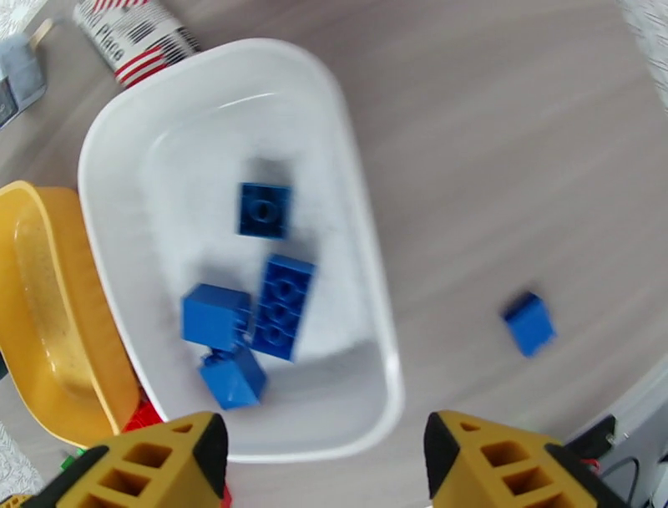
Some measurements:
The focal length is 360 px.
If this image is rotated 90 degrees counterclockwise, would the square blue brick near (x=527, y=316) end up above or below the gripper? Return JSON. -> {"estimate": "above"}
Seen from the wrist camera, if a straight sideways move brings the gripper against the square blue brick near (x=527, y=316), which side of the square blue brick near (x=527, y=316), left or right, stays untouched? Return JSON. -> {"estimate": "right"}
